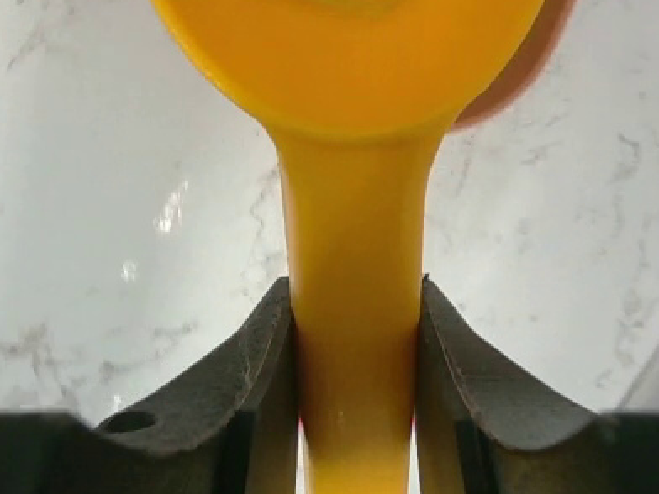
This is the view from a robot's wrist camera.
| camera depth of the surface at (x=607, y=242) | 27.2 cm. |
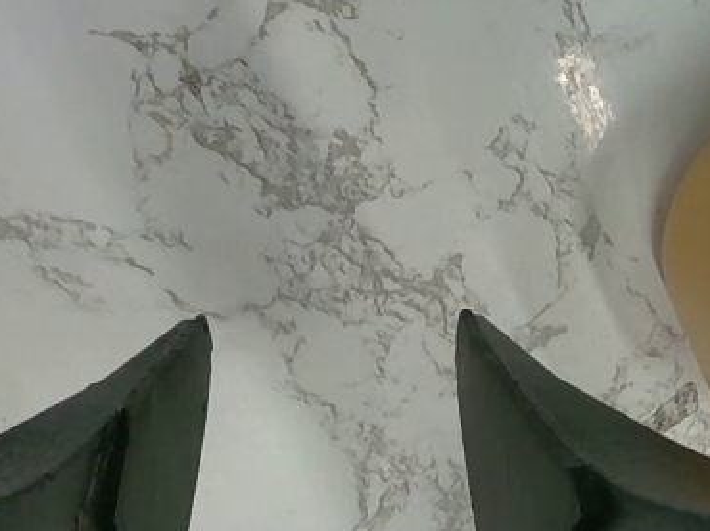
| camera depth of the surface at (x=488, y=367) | 11.8 cm. |
